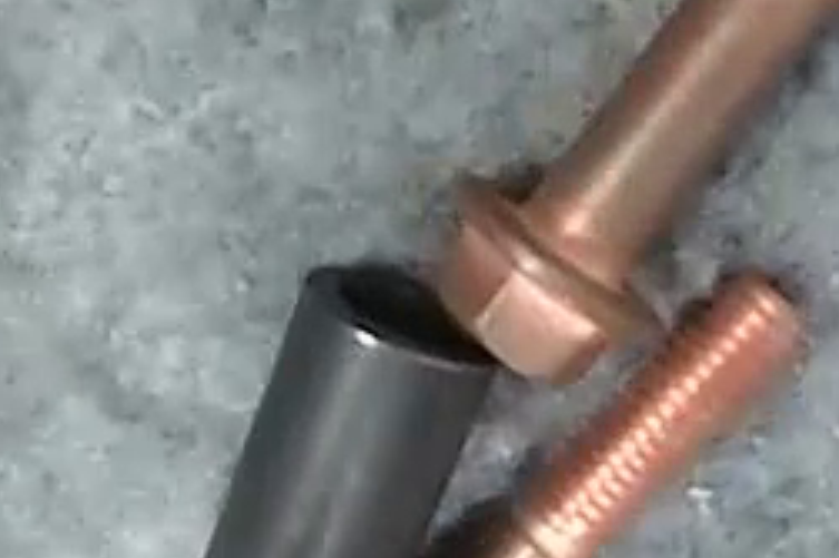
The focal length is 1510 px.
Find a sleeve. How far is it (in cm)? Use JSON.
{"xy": [349, 469], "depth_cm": 12.5}
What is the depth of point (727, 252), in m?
0.129
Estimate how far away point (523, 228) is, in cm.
11.9
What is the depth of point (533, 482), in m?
0.138
